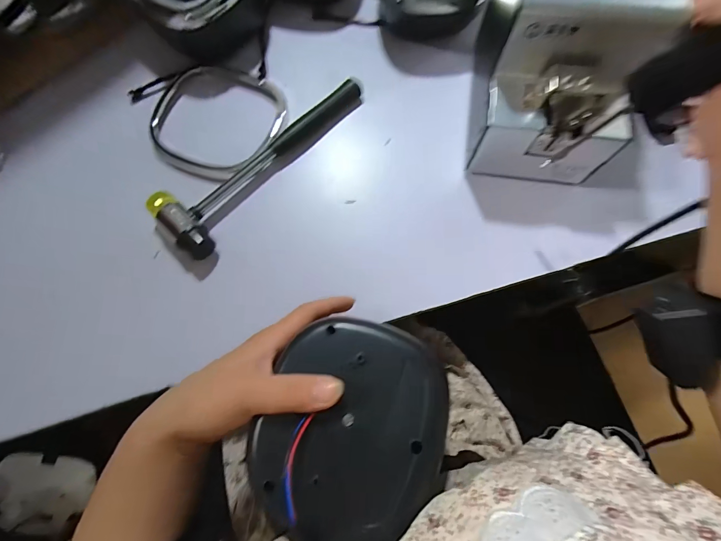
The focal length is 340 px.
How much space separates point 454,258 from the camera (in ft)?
1.624

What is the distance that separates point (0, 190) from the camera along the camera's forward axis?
0.426 m

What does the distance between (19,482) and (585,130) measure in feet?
2.637

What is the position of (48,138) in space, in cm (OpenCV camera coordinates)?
(-44.9, -19.0, 48.7)

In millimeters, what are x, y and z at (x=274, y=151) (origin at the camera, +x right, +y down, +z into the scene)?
(-97, -133, 379)

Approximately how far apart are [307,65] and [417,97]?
145 mm

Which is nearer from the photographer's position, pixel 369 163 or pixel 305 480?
pixel 305 480

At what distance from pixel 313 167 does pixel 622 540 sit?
418 mm

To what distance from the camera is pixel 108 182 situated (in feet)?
2.001

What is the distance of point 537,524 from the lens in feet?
0.535

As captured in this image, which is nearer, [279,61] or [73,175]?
[279,61]

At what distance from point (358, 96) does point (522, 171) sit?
20.9 centimetres

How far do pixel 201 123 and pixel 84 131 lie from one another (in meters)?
0.285

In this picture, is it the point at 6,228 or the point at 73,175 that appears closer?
the point at 6,228

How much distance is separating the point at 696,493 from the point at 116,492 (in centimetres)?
32.7

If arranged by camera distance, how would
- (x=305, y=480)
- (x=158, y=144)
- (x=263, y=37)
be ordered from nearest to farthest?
(x=305, y=480) < (x=158, y=144) < (x=263, y=37)

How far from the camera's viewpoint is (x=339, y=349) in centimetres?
24.2

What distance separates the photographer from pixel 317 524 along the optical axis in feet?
0.662

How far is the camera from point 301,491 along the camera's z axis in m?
0.205

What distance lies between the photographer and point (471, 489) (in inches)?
7.78

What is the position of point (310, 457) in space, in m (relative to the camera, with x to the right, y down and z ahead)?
(-0.031, 0.118, 0.213)

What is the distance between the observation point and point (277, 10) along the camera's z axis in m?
0.447

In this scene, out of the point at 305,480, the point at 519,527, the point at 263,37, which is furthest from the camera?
the point at 263,37
